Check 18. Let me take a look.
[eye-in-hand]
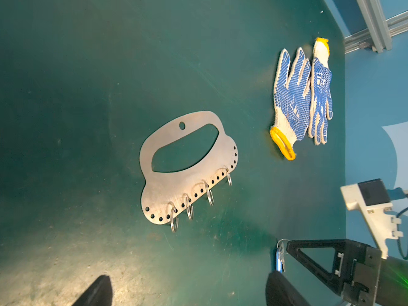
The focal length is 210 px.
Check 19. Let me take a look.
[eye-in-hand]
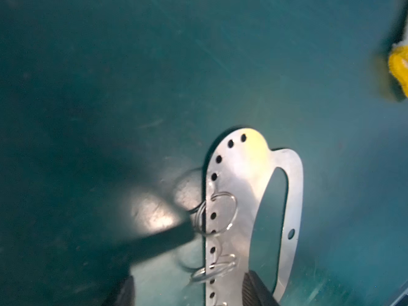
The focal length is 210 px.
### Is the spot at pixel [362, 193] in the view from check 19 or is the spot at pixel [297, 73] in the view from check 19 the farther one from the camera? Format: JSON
{"value": "spot at pixel [362, 193] in the view from check 19"}

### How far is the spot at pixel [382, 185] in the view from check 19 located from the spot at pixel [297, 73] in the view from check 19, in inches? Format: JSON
{"value_in": 6.9}

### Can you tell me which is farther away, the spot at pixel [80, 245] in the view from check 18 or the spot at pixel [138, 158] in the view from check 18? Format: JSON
{"value": "spot at pixel [138, 158] in the view from check 18"}

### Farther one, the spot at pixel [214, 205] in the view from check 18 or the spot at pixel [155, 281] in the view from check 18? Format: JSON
{"value": "spot at pixel [214, 205] in the view from check 18"}

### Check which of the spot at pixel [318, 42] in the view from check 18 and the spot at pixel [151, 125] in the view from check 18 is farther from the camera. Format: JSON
{"value": "spot at pixel [318, 42] in the view from check 18"}

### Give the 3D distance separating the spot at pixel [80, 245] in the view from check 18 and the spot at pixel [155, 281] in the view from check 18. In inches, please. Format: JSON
{"value_in": 3.1}

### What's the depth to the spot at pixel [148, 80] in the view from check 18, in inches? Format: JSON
{"value_in": 7.7}

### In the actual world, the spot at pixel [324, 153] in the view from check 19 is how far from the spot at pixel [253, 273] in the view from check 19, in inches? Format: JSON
{"value_in": 4.1}

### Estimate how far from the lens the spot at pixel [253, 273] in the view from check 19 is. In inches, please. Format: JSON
{"value_in": 3.5}

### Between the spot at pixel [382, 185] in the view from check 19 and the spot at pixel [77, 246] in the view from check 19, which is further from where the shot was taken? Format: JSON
{"value": "spot at pixel [382, 185] in the view from check 19"}

